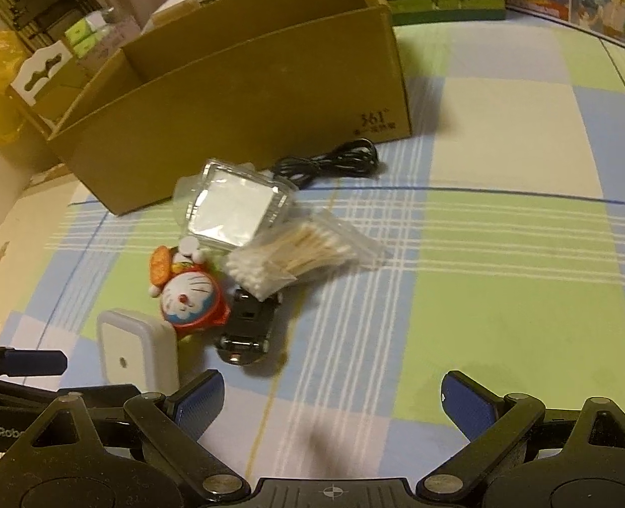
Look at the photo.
Question: Depth reading at the point at (331, 295), in cm? Leave out the unit.
Answer: 25.2

Question: Is the point at (161, 89) further away from the camera than the point at (132, 143)? Answer yes or no.
Answer: no

Question: depth from camera for the point at (355, 194)
(Unit: cm) Leave out the unit.
Answer: 30.0

Question: Which would the camera see as farther away: the point at (41, 303) or the point at (421, 369)?
Answer: point at (41, 303)

Question: The point at (322, 364): less than 40 centimetres from camera? Answer yes or no.
Answer: yes

Question: What's the length of the vector from the point at (421, 369) to the point at (355, 194), in cm? Leave out the unit.
Answer: 15.2

